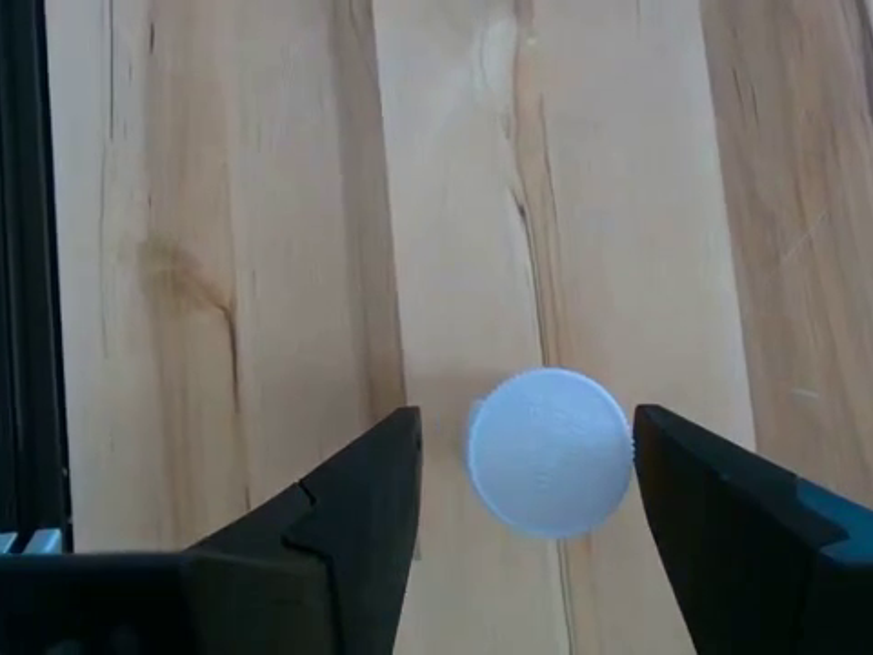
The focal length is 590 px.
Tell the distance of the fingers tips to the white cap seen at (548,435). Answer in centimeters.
1.6 centimeters
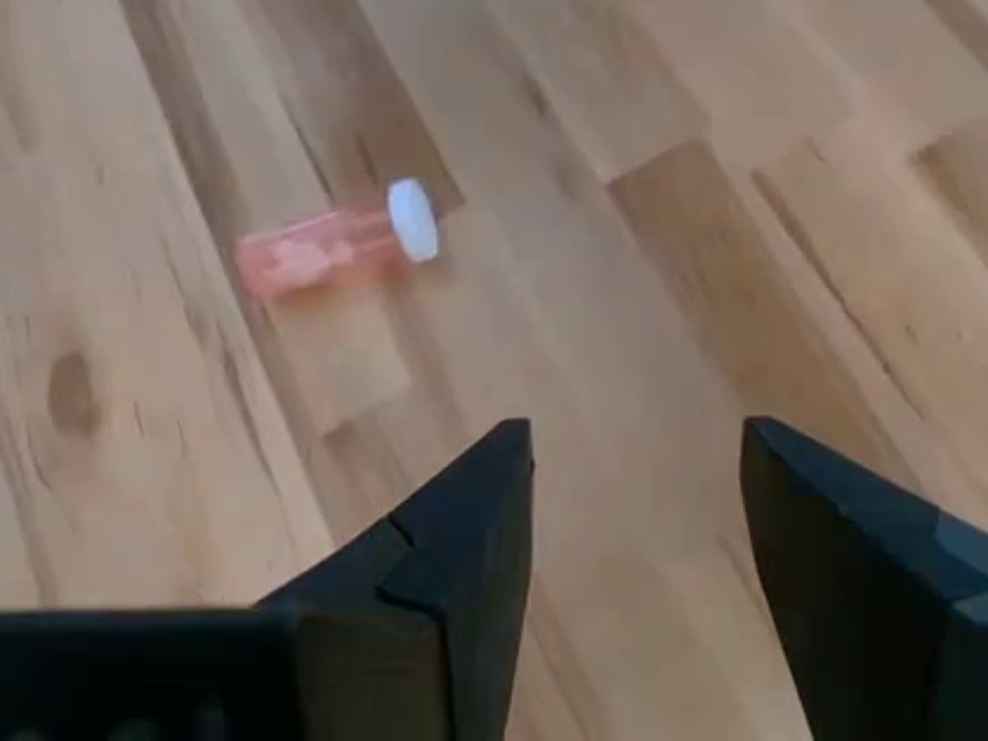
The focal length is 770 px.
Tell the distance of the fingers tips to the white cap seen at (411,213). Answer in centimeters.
16.3 centimeters
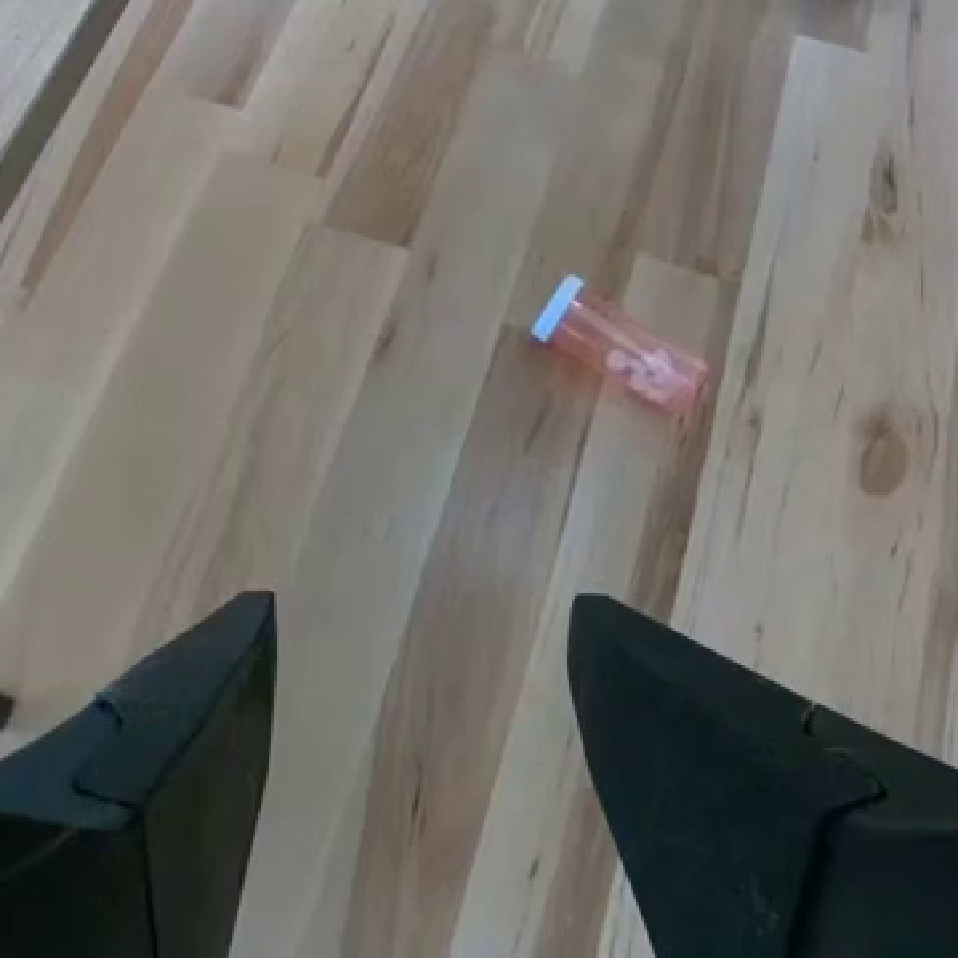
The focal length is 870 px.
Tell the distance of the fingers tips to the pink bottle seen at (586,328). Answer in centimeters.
24.2 centimeters
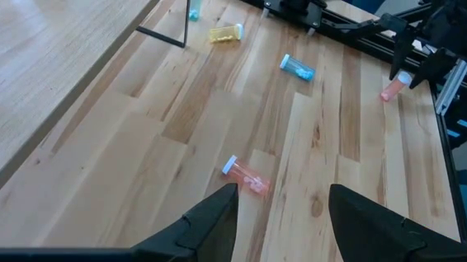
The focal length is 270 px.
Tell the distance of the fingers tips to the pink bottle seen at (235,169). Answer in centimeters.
25.0 centimeters
